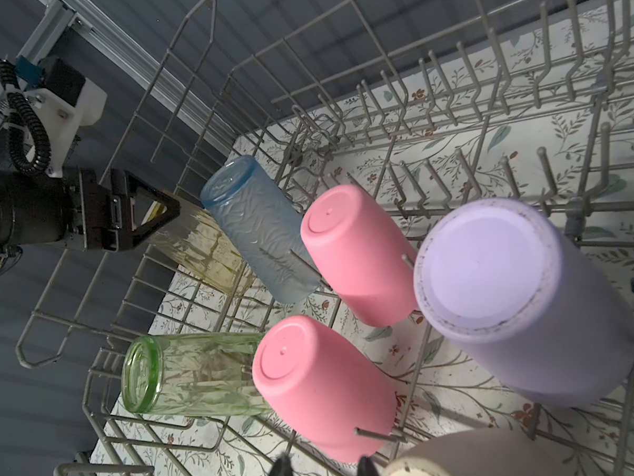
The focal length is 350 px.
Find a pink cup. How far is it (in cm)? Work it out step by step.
Position in the image: (357, 244)
Opposite edges: (316, 199), (410, 311)
Size in pixels = sqrt((410 - 316)^2 + (311 - 199)^2) = 146 px
Physical size: about 11.7 cm
Depth = focal length * physical size / size in pixels = 350 * 11.7 / 146 = 28.0 cm
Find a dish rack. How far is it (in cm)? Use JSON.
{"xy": [543, 97], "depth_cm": 35.3}
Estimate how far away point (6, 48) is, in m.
0.612
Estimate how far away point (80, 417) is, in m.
0.725
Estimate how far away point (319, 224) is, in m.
0.273
